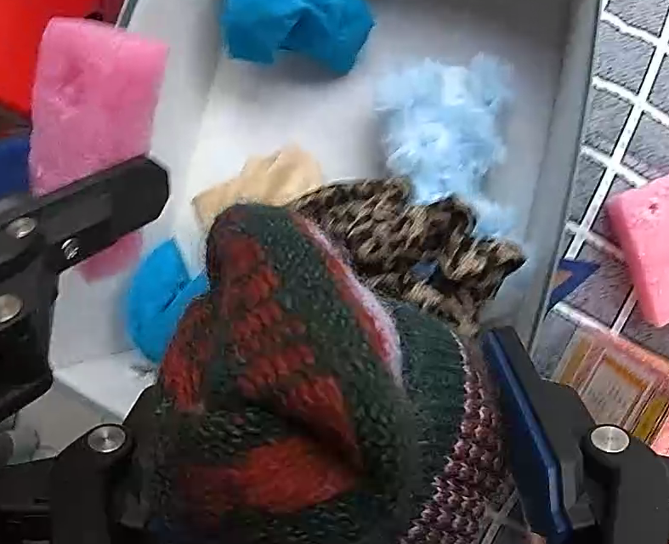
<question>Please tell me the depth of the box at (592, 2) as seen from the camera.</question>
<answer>16.0 cm.</answer>
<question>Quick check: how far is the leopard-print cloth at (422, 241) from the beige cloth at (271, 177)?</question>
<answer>9.2 cm.</answer>
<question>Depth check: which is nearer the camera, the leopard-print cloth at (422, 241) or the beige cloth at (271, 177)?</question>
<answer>The leopard-print cloth.</answer>
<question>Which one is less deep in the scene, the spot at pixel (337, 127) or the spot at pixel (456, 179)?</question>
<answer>The spot at pixel (456, 179).</answer>
